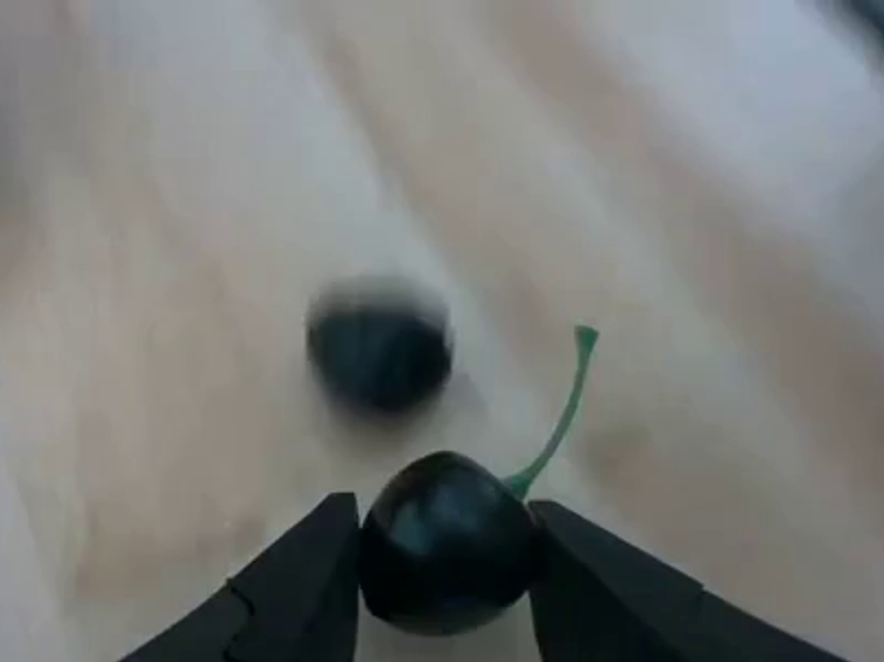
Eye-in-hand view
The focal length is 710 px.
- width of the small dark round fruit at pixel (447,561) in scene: 24 millimetres
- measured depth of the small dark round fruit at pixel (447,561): 91 millimetres
